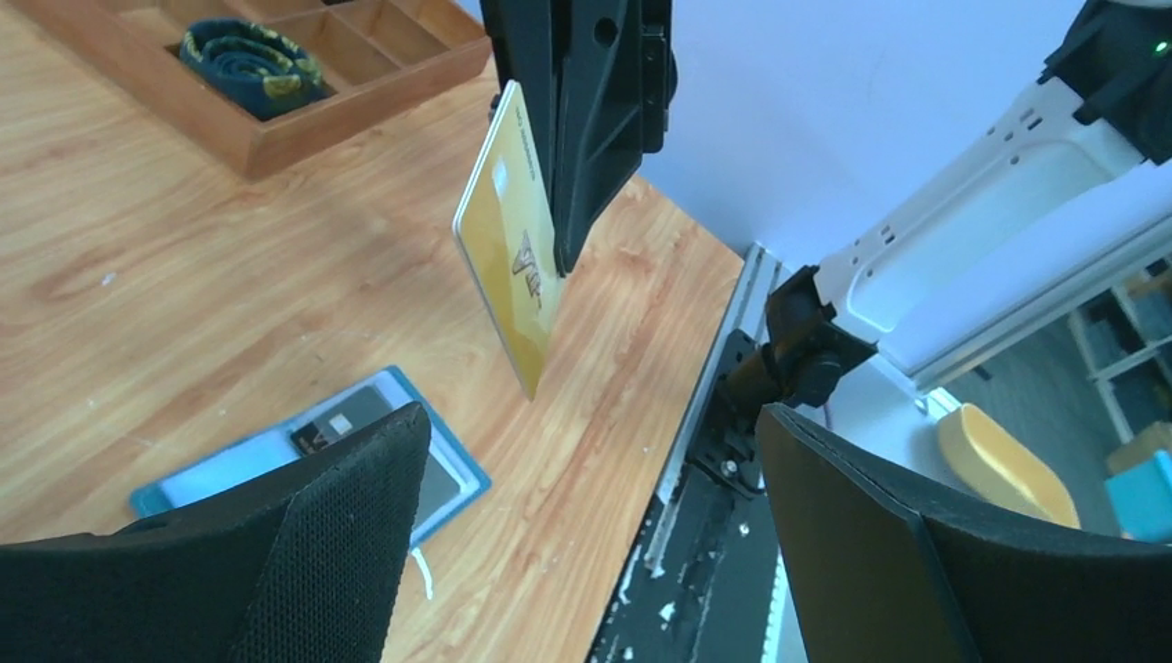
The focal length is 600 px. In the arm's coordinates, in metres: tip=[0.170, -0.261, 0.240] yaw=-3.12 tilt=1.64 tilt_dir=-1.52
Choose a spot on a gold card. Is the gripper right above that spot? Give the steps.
Gold card: at (502, 227)
Spot straight below the gripper: (378, 657)
Offset right in the picture ≈ -0.035 m (measured in the arm's xy plane; from this camera angle, the point appears right of the landing spot)
Offset up in the picture ≈ 0.037 m
Picture right, in the arm's axes = (cos(yaw), sin(yaw)) = (cos(-3.12), sin(-3.12)) = (-1.000, -0.022)
Picture up, in the arm's axes = (-sin(yaw), cos(yaw)) = (0.022, -1.000)
Move = offset right × picture right + offset up × picture up = -0.035 × (-1.000, -0.022) + 0.037 × (0.022, -1.000) = (0.036, -0.036) m
Goal = tip + move = (0.170, -0.261) + (0.036, -0.036) = (0.206, -0.297) m
Length of the move = √(0.036² + (-0.036)²) = 0.051 m
Lined up (within 0.02 m)? 0.051 ≥ 0.02, so no
